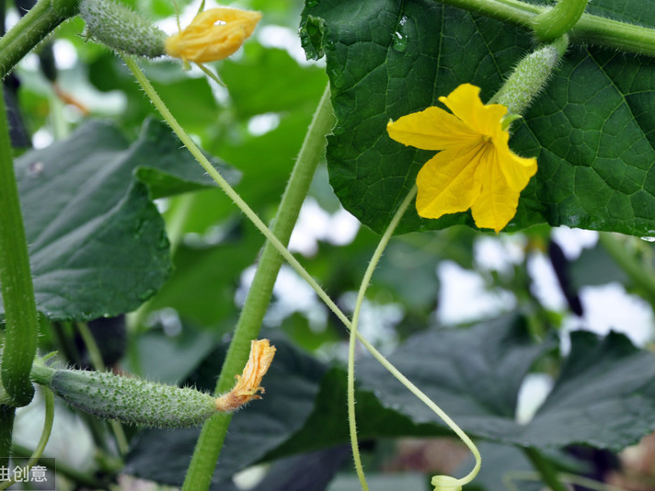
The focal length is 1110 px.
Camera-wise, the large green leaf at pixel (498, 373) or the cucumber with white spines at pixel (127, 397), which is closer? Reply in plain English. Answer: Pretty sure it's the cucumber with white spines.
